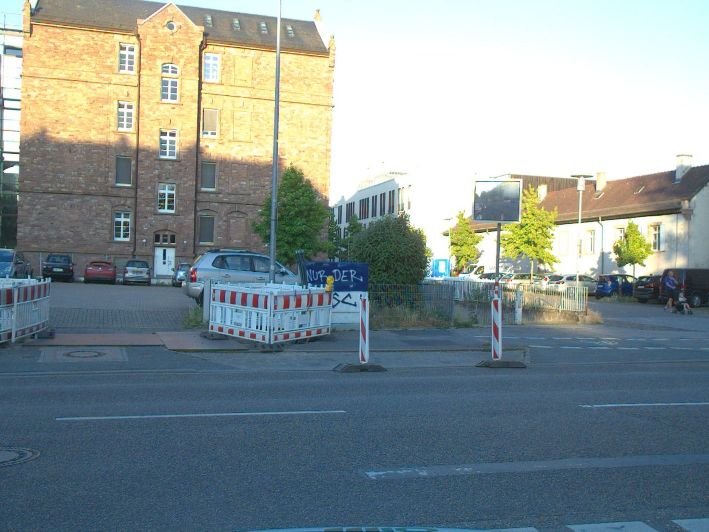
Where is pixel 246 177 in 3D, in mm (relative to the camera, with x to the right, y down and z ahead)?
(-8164, -6361, 53921)

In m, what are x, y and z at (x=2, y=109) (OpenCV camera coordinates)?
(-26.46, -11.21, 53.39)

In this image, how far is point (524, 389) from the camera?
9.61 metres

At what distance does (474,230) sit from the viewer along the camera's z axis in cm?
7534

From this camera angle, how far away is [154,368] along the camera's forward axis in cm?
1111

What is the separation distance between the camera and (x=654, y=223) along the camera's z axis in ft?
163

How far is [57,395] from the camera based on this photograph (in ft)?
27.4

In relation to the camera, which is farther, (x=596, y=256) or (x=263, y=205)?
(x=596, y=256)

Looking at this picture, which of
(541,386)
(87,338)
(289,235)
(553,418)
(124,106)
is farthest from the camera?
(124,106)

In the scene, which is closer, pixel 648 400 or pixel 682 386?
pixel 648 400

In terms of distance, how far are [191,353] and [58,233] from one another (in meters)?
41.9

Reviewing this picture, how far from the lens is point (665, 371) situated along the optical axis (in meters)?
12.0

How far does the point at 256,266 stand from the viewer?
20896 millimetres

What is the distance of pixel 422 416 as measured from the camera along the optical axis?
23.8 feet

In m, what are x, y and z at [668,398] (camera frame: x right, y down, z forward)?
(3.92, 1.57, 9.01)

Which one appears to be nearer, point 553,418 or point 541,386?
point 553,418

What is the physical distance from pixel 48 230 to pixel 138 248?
628 centimetres

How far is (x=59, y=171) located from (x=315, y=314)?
135ft

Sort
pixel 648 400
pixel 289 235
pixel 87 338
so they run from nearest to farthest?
1. pixel 648 400
2. pixel 87 338
3. pixel 289 235

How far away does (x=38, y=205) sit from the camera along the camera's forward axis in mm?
49777

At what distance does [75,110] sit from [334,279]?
4145cm

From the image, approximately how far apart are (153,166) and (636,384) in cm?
4596

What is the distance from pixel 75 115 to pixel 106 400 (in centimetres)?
4734
